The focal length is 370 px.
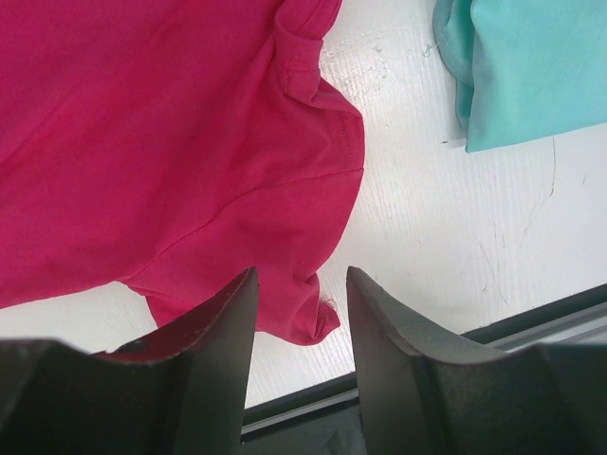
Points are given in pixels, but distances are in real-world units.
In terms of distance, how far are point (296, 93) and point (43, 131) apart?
0.17 meters

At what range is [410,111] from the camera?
0.27 metres

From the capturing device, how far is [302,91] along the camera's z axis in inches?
8.84

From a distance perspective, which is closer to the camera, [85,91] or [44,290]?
[85,91]

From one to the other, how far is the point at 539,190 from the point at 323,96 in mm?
199

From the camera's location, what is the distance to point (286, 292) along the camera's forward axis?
27.0 centimetres

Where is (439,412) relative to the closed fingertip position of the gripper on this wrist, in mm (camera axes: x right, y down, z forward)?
(22, 10, -93)

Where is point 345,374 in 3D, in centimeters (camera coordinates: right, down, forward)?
(3.9, 13.5, 34.9)

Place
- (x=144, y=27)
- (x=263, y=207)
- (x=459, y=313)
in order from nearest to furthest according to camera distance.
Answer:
(x=144, y=27) → (x=263, y=207) → (x=459, y=313)

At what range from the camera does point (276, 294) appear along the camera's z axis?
270mm

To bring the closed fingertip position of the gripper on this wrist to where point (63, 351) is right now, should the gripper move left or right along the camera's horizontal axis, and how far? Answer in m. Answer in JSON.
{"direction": "left", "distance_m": 0.022}

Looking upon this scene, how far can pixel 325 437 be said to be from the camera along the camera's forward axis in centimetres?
37.1

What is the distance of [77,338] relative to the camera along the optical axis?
0.988 feet

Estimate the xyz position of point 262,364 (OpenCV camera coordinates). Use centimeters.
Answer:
(-3.8, 11.9, 33.2)

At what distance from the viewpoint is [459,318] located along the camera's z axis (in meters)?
0.34

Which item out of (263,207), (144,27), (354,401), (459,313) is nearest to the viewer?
(144,27)

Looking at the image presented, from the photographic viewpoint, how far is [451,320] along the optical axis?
339mm

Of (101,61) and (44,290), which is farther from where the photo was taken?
(44,290)

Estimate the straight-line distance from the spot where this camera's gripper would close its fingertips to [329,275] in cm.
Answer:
16.1

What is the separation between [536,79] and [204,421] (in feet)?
0.88

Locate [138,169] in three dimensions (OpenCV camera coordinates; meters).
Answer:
(-0.114, -0.044, 0.253)

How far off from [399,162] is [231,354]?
221 millimetres

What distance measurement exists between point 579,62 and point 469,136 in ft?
0.25

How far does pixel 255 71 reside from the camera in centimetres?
23.1

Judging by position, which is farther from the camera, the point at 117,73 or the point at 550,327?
the point at 550,327

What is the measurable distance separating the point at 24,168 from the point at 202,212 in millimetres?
119

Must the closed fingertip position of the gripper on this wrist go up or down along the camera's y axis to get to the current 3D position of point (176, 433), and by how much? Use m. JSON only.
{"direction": "down", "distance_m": 0.018}
